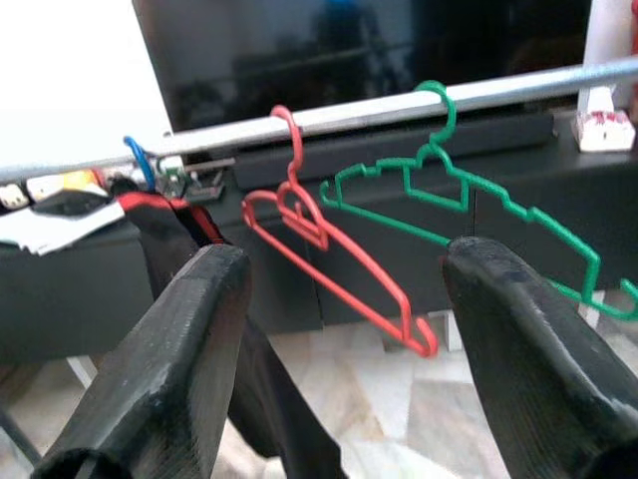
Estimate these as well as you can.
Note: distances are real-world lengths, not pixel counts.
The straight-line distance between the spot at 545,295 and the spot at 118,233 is 984 mm.
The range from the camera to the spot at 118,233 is 915 mm.
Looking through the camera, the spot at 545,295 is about 69 mm away.
